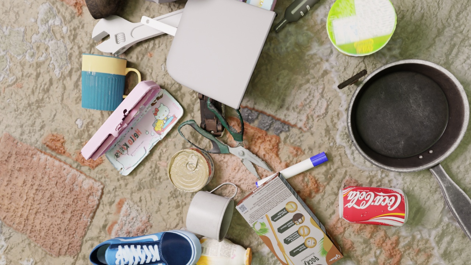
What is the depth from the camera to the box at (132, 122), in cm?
67.7
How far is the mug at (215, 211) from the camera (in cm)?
65.2
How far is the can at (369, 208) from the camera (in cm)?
58.6
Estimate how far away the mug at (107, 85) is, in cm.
68.2
